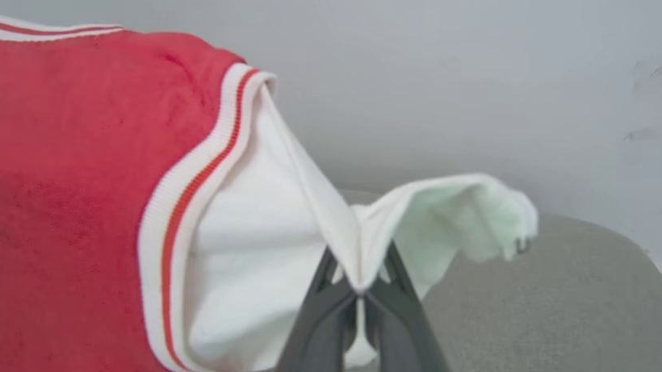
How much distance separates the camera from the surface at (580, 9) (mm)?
400 millimetres

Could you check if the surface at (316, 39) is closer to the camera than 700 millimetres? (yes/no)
yes

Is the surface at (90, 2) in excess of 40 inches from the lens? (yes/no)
no

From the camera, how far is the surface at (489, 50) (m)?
0.447 metres

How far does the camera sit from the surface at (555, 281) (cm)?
36.3 centimetres

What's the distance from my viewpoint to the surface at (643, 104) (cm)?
46.1 centimetres

